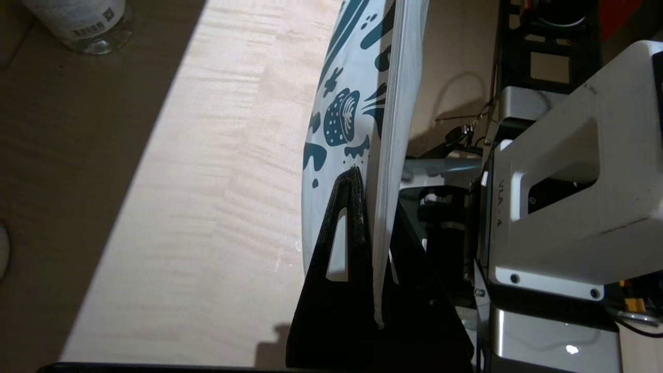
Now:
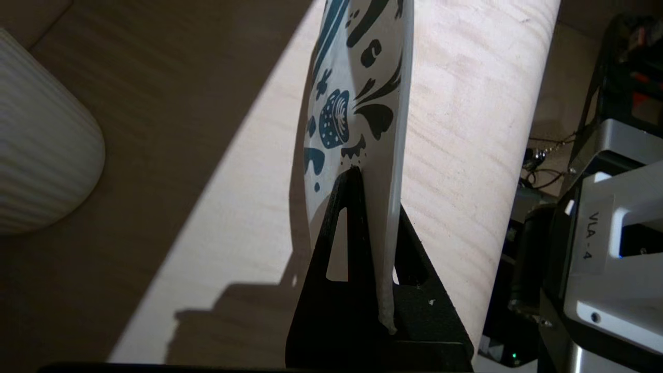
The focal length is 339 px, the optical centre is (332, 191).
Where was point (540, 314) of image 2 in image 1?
[475, 284]
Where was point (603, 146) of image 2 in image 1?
[505, 113]
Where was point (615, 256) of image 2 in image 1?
[516, 218]
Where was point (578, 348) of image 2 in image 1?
[500, 311]
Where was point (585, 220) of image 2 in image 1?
[497, 189]
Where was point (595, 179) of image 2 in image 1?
[501, 147]
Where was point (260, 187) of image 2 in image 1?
[131, 242]
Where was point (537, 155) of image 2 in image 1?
[466, 131]
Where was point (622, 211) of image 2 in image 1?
[518, 175]
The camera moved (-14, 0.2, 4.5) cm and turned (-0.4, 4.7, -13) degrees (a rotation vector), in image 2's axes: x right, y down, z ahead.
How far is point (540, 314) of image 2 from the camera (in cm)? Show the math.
In image 1: (475, 284)
Lens distortion: small
Corrected for the turn = (475, 284) rotated by (0.4, -4.7, 13) degrees = (420, 305)
Disparity in x = 420 − 540 = -120 px
Pixels from centre = 420 − 332 = 88 px
Depth = (focal length × move right − pixels from centre × move ahead) / disparity = (339 × (-14) − 88 × 4.5) / (-120) = (-4746 − 396) / (-120) = -5142 / (-120) = 42.9 cm
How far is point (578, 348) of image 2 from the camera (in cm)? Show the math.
In image 1: (500, 311)
Lens distortion: small
Corrected for the turn = (500, 311) rotated by (0.4, -4.7, 13) degrees = (437, 335)
Disparity in x = 437 − 578 = -141 px
Pixels from centre = 437 − 332 = 105 px
Depth = (focal length × move right − pixels from centre × move ahead) / disparity = (339 × (-14) − 105 × 4.5) / (-141) = (-4746 − 472.5) / (-141) = -5218.5 / (-141) = 37.0 cm
